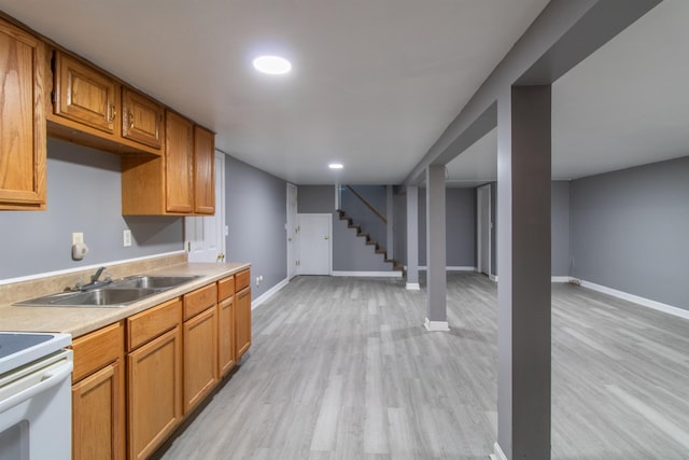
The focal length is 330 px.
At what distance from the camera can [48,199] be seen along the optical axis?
1.90 m

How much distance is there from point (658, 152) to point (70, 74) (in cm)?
604

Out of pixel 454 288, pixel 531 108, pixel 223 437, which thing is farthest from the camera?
pixel 454 288

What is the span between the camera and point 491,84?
1.92 metres

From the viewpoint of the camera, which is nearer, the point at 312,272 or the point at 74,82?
the point at 74,82

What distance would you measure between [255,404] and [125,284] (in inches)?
48.6

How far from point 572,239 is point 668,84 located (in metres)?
5.63

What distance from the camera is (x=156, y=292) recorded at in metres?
1.94

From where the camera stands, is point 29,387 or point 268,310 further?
point 268,310

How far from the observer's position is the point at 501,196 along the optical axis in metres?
1.79

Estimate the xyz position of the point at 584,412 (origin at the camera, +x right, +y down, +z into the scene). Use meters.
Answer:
(1.68, 1.27, 2.33)

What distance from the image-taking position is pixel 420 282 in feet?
23.7

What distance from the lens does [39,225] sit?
1.83 meters

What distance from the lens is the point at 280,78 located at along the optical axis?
2010 millimetres

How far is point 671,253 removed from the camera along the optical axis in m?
4.71

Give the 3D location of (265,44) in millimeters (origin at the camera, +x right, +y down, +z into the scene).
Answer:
(-389, -911, 1635)

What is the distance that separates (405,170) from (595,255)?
4097mm

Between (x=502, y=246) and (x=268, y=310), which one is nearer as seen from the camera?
(x=502, y=246)

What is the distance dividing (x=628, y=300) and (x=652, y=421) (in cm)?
420

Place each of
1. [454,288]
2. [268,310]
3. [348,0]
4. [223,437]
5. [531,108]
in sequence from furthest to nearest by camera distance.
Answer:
1. [454,288]
2. [268,310]
3. [223,437]
4. [531,108]
5. [348,0]

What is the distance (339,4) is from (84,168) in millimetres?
1916

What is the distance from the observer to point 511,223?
1645 millimetres

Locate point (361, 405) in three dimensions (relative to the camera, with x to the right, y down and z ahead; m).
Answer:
(0.12, 1.27, 2.41)
